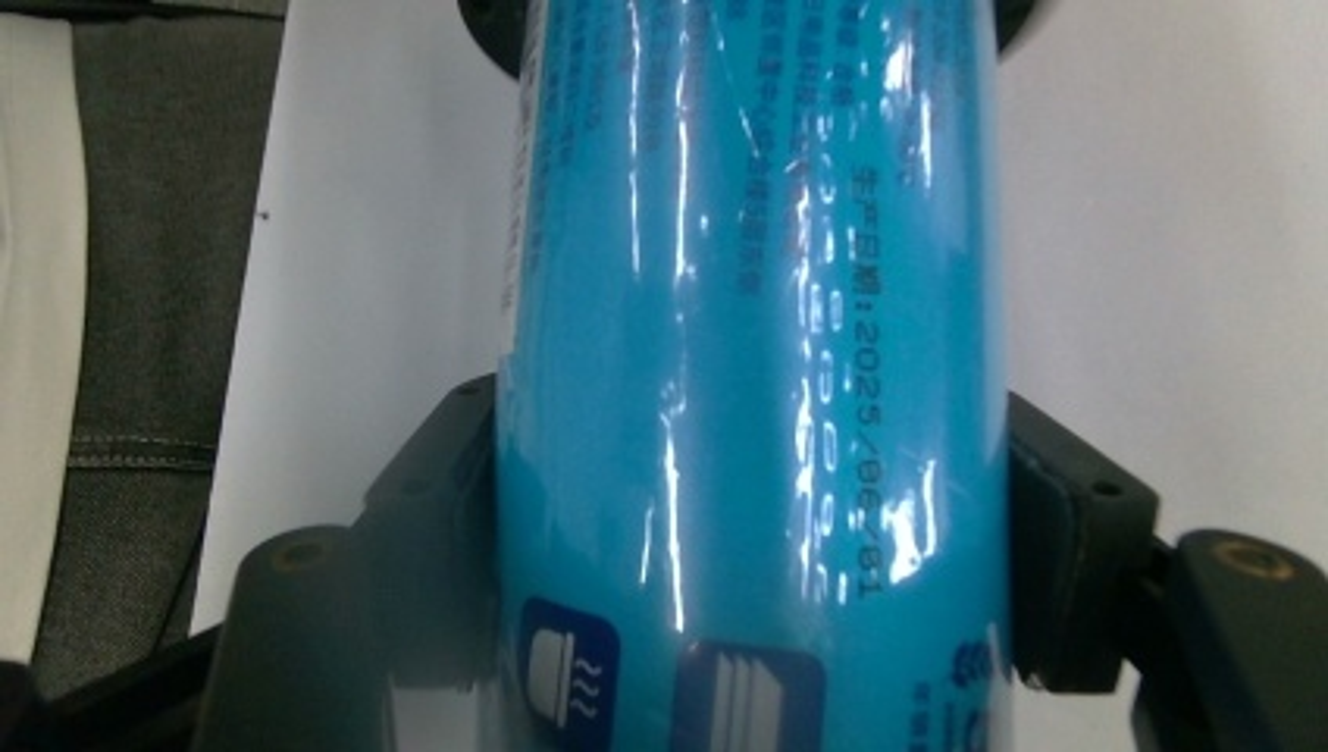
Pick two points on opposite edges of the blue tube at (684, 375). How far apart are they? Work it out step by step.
Physical size ≈ 5.2 cm
Opposite edges: (499, 375), (1000, 375)
Apparent size = 1000 − 499 = 501 px
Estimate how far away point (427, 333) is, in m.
0.16
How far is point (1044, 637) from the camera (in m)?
0.07
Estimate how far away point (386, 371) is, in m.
0.15
